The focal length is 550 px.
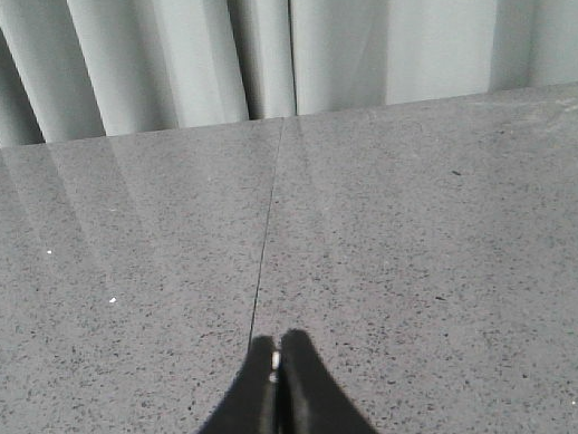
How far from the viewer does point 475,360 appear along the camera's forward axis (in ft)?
1.019

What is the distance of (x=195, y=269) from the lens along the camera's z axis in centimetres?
42.2

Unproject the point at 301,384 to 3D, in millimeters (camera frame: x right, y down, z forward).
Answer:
(2, 27, 90)

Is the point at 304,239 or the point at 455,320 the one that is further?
the point at 304,239

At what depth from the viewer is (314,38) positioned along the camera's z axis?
0.628 m

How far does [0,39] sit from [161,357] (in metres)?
0.535

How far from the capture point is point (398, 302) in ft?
1.181

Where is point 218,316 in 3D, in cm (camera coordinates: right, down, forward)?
(-4.8, 6.8, 37.2)

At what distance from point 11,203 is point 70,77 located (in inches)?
8.42

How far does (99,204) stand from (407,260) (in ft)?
1.015

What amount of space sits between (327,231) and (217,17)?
31.7 centimetres

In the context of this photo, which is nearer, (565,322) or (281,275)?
(565,322)

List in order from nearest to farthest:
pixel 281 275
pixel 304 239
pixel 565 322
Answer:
pixel 565 322 → pixel 281 275 → pixel 304 239

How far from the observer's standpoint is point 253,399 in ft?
0.278

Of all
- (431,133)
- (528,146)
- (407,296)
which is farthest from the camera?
(431,133)

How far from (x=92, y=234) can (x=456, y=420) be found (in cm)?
34.7

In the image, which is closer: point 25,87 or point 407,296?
point 407,296

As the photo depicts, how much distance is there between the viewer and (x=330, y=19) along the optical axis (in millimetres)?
620

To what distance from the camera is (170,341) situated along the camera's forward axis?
356mm

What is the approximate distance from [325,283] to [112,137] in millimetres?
420

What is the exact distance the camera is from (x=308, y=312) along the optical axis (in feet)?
1.190

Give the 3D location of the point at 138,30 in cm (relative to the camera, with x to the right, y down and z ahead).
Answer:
(-18.1, -22.4, 66.4)

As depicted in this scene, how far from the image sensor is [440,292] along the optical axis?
363 millimetres
